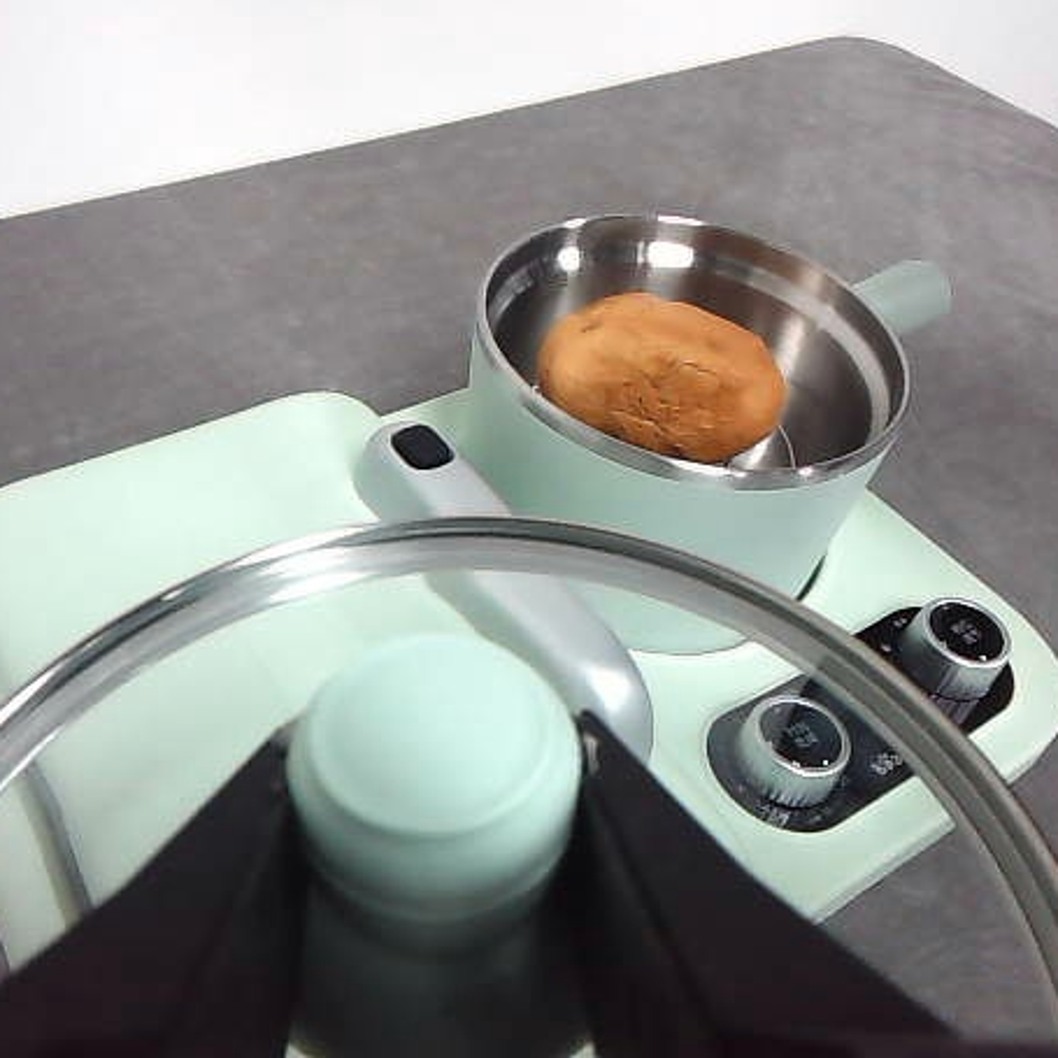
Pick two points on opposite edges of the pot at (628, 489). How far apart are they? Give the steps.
Physical span ≈ 15.0 cm
Edge pixels: (481, 315), (893, 438)
Span in the image = √((893 - 481)² + (438 - 315)²) = 430 px
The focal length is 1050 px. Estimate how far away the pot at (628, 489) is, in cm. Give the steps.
Depth = focal length · physical span / span in the image = 1050 · 15.0 / 430 = 36.6 cm
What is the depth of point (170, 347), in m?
0.575
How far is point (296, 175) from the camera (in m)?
0.721
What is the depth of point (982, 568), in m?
0.517
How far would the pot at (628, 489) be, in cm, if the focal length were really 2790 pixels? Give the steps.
Depth = focal length · physical span / span in the image = 2790 · 15.0 / 430 = 97.3 cm
